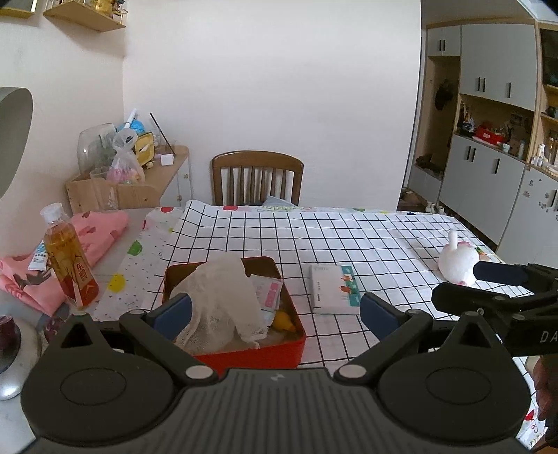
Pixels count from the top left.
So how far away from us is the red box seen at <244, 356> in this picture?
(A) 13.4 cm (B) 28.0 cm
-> B
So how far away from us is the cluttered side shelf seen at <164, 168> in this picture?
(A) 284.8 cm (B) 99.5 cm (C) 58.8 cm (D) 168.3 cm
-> B
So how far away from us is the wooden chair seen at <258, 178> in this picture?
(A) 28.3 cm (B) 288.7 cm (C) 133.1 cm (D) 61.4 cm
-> C
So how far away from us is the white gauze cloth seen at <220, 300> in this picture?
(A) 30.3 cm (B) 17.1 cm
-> A
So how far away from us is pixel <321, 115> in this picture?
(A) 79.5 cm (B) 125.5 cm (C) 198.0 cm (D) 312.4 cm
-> B
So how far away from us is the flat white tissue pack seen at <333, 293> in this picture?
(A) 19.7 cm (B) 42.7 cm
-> B
